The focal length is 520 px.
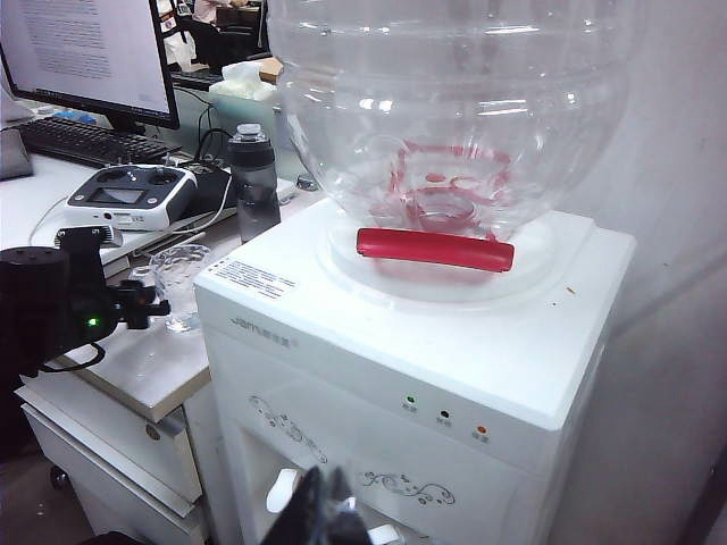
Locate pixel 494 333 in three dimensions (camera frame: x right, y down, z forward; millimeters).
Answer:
(86, 43, 356)

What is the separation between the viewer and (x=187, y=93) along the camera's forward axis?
1.13m

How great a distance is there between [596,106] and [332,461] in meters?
0.32

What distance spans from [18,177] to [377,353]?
977mm

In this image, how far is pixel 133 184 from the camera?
2.737ft

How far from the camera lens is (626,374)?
591 millimetres

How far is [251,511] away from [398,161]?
1.369 ft

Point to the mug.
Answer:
[182,282]

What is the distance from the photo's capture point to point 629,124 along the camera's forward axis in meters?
0.48

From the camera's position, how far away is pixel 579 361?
33.5cm

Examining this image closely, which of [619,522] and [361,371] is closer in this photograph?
[361,371]

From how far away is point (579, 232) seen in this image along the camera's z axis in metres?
0.48

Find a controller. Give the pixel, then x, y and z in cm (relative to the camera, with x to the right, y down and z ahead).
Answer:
(132,196), at (-36.9, -11.5, 80.6)

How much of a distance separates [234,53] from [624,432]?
315.2 cm

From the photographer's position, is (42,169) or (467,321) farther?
(42,169)

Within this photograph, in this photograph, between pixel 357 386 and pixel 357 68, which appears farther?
pixel 357 386

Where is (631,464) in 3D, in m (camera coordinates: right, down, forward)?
(0.321, 0.239, 0.639)

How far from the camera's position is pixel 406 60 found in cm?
28.0

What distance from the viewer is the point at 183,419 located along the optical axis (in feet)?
2.06
